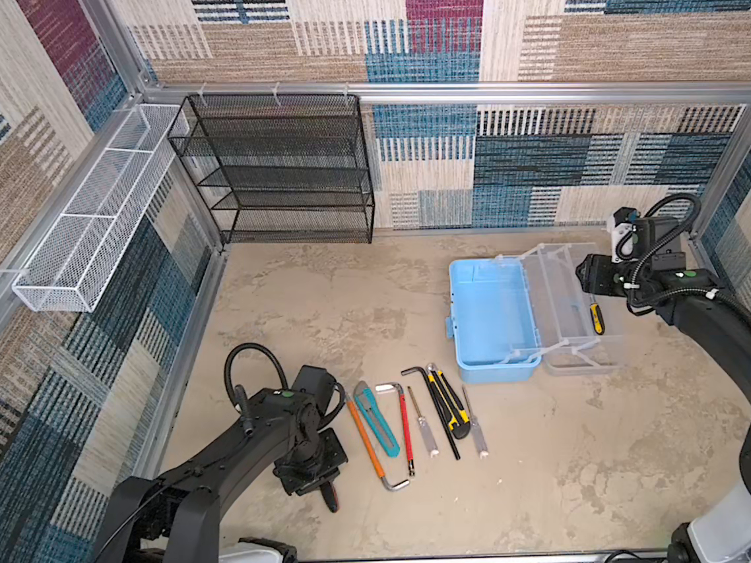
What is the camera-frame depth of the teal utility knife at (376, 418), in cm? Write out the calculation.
Edges: (354, 384), (399, 451)
Physical span ≈ 15.3 cm
Apparent span = √((399 − 354)² + (451 − 384)²) = 81 px
Focal length ≈ 500 px
Depth = focal length × physical span ÷ apparent span = 500 × 15.3 ÷ 81 = 94.4 cm
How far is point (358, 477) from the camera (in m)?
0.866
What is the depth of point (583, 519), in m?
0.818
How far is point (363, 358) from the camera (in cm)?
101.6
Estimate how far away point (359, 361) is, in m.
1.007
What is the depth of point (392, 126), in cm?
105.3
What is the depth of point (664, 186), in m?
1.185
